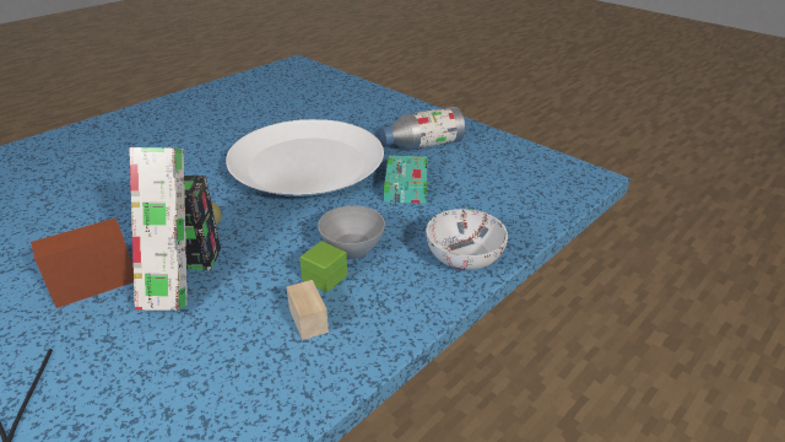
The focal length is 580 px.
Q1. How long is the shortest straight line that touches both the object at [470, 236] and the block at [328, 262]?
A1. 3.9in.

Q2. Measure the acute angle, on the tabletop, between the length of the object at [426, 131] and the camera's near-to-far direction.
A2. 68°.

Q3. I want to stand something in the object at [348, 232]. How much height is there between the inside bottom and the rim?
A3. 1.3in.

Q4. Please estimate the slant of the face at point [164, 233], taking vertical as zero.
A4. 30°.

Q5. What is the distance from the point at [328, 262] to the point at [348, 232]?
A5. 4.1in.

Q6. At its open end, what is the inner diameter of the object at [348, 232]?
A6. 3.1in.

